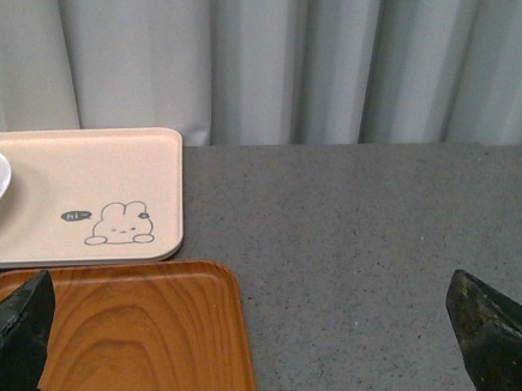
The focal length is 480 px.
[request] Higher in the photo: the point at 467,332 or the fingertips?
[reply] The fingertips
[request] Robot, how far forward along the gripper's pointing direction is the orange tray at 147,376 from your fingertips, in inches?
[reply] Around 5.8 inches
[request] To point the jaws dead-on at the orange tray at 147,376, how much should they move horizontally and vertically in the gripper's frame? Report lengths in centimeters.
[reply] Left by 4.8 centimeters; down by 22.6 centimeters
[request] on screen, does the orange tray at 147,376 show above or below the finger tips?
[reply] Below
